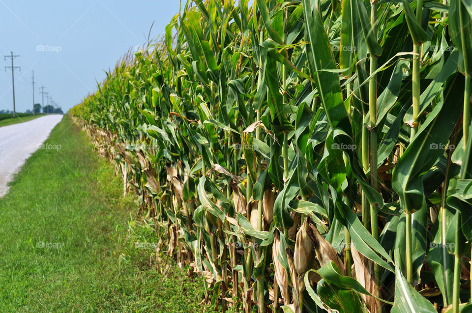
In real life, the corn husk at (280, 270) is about 1 ft long.
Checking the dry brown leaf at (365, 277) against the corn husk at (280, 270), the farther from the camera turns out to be the corn husk.
